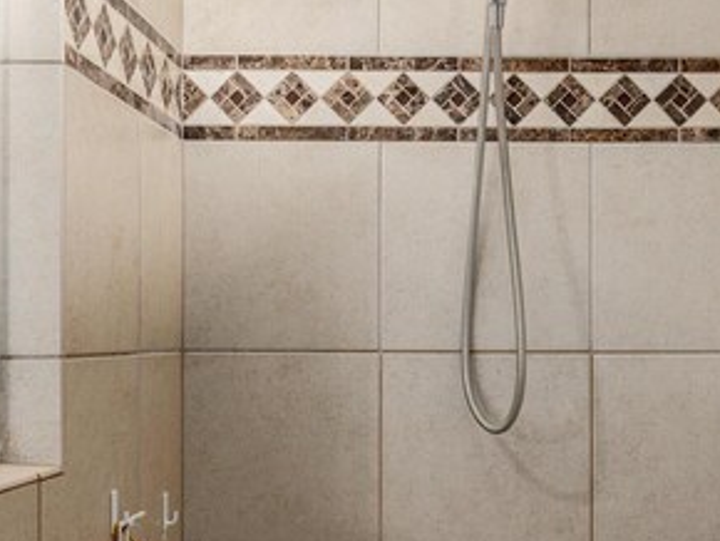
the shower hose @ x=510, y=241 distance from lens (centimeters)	191
